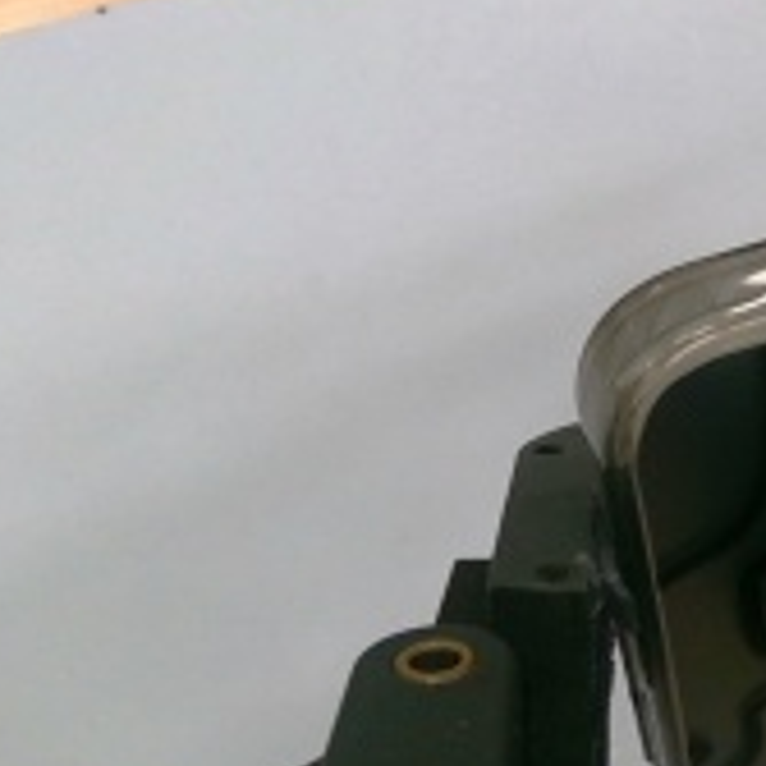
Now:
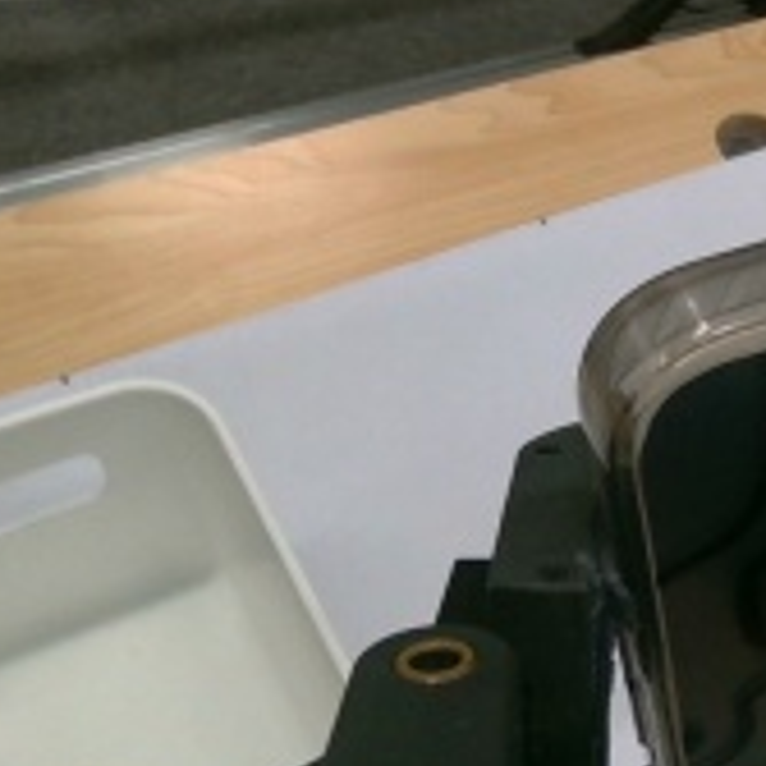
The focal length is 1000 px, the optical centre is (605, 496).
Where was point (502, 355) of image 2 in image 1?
[16, 173]
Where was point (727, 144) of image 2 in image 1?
out of view
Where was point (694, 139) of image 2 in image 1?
out of view
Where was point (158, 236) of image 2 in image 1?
out of view
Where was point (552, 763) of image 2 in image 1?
on the gripper
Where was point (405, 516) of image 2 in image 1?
out of view
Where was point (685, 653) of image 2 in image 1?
on the gripper
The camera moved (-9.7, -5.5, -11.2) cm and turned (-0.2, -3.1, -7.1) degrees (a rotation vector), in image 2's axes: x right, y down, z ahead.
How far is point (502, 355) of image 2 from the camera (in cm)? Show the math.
Match in image 1: (16, 173)
Lens distortion: small
Without the rotation = (16, 173) rotated by (0.2, 3.1, 7.1) degrees = (129, 113)
Disparity in x = 129 - 502 = -373 px
Pixels from centre = 129 - 605 = -476 px
Depth = (focal length × move right - pixels from centre × move ahead) / disparity = (1000 × (-9.7) - (-476) × (-11.2)) / (-373) = (-9700 - 5331.2) / (-373) = -15031.2 / (-373) = 40.3 cm
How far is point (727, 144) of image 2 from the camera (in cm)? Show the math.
Match in image 1: out of view, so can't triangulate
Depth by eye ≈ 52.1 cm
